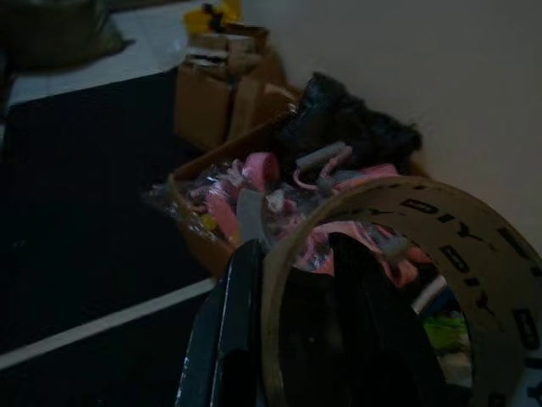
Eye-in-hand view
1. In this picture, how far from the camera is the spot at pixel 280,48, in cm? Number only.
109.6
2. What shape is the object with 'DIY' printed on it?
It is a round, hollow ring.
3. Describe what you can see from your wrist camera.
Dark gripper fingers are at a brown ring printed with 'DIY' in the foreground. Behind it, an open cardboard box holds pink and grey items and clear plastic, with a black plastic bag beside them. More cardboard and something yellow sit farther back near a plain wall, and a dark surface with a pale stripe is on the left.
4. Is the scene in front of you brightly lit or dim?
It is dim, with much of the scene in shadow.
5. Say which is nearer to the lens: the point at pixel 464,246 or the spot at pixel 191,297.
point at pixel 464,246
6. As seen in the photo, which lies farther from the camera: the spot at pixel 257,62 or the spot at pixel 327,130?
spot at pixel 257,62
